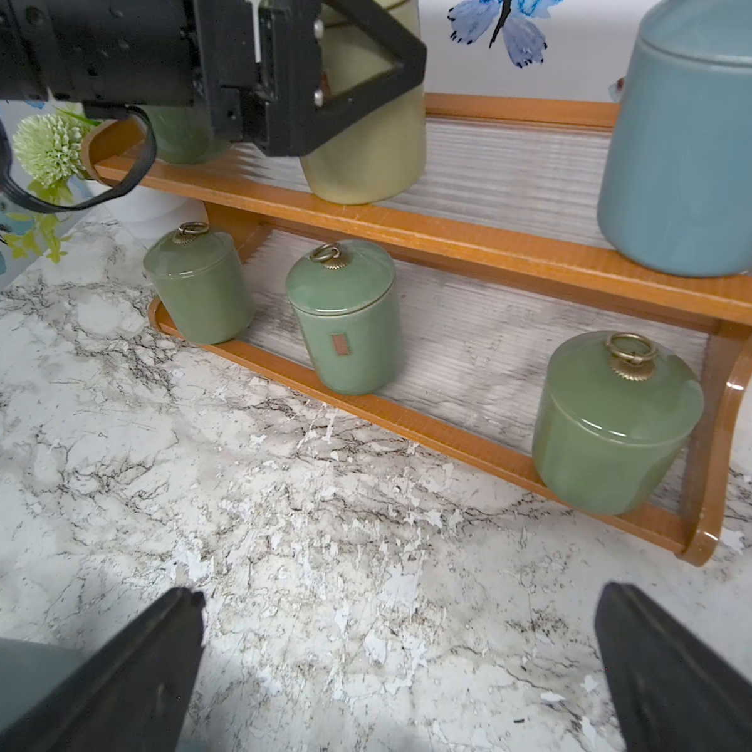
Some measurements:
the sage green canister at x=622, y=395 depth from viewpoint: 21.1 cm
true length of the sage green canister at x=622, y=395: 9.8 cm
